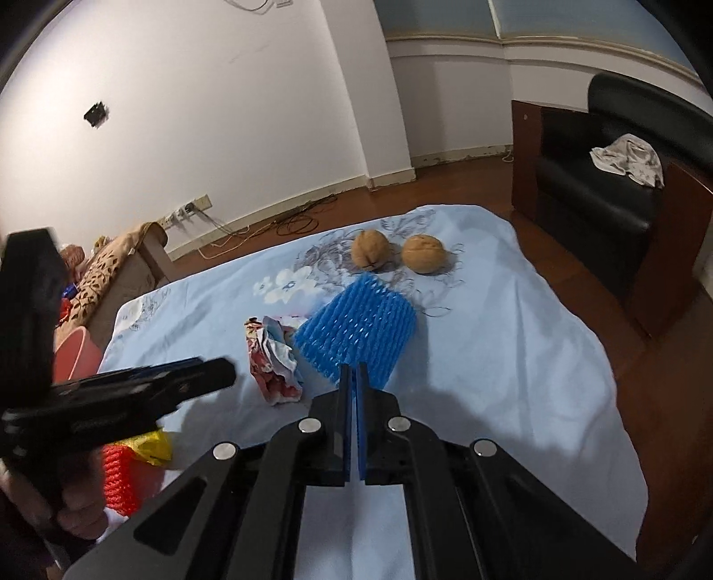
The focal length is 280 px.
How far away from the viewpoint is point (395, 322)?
171mm

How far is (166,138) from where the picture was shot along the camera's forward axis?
3.724 ft

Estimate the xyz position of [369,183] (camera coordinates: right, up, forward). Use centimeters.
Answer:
(8.9, 72.6, 155.6)

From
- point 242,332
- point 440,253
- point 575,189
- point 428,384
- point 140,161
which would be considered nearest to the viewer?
point 428,384

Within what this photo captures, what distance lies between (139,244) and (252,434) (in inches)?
37.01

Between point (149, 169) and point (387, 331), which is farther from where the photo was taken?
point (149, 169)

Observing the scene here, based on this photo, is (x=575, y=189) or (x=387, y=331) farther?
(x=575, y=189)

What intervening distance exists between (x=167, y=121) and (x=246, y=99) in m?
0.50

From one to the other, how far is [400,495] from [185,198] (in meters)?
1.88

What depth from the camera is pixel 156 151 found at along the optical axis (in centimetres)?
116.1

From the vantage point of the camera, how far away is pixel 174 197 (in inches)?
55.14

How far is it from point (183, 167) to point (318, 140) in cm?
85.5

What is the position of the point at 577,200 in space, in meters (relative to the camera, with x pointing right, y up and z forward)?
(0.738, 0.338, 0.638)

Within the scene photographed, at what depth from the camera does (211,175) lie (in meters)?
1.39

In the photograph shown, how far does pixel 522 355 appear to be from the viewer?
0.15m

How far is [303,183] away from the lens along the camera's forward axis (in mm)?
1574

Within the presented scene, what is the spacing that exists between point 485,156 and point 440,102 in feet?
1.86

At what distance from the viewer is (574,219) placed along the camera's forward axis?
0.72m

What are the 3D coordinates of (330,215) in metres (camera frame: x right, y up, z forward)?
(-0.134, 0.485, 1.464)

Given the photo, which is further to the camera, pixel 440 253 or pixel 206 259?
pixel 206 259

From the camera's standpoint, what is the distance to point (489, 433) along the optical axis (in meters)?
0.13

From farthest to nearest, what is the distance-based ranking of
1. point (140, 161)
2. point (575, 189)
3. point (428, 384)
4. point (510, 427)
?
point (140, 161) > point (575, 189) > point (428, 384) > point (510, 427)

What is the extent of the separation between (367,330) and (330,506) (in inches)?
4.15
